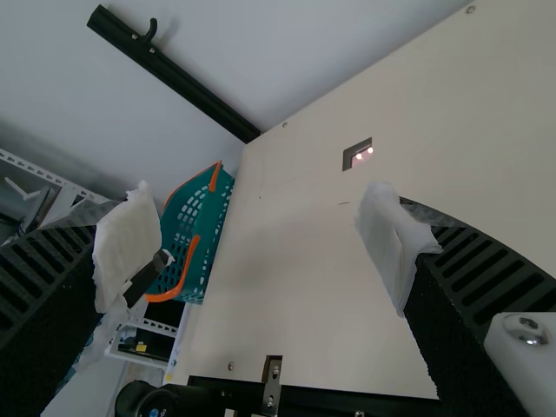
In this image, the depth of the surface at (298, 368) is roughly 49 centimeters.
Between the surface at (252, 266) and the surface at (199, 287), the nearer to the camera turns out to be the surface at (252, 266).
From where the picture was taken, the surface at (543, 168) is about 37 centimeters away.
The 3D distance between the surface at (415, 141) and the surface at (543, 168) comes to 18 centimeters.
